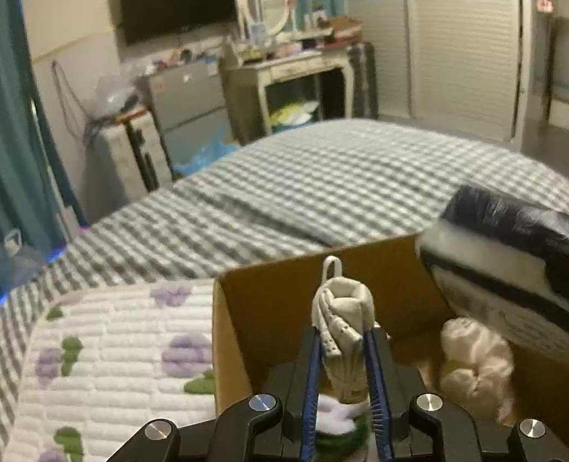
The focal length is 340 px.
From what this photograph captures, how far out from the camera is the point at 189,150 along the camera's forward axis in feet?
5.69

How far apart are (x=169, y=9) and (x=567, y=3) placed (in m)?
3.32

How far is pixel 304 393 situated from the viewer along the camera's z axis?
0.262 feet

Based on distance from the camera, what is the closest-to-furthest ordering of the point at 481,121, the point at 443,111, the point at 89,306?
the point at 89,306
the point at 481,121
the point at 443,111

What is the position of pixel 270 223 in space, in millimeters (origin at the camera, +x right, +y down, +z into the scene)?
(-17, -9, 420)

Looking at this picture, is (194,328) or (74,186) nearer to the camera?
(194,328)

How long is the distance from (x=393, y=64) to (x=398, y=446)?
8.848 feet

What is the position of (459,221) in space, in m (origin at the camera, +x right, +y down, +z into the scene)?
(0.077, -0.005, 0.137)

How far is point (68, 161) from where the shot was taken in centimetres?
164.4

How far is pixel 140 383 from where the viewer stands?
0.25 metres

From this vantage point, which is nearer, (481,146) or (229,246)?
(229,246)

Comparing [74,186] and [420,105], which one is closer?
[74,186]

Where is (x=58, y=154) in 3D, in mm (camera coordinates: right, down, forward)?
(-1303, -447, 1590)

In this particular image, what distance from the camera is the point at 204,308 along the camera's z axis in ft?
1.02

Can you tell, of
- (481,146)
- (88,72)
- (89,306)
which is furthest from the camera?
(88,72)

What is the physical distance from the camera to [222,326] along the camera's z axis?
18.1cm

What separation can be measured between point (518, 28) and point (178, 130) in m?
2.04

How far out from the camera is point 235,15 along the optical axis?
6.189 ft

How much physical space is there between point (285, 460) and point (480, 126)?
2451 mm

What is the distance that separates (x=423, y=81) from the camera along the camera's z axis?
214.7 centimetres

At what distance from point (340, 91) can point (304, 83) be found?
0.883 ft

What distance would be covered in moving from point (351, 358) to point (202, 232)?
0.33 meters

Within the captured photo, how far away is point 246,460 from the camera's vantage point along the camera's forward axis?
56 mm
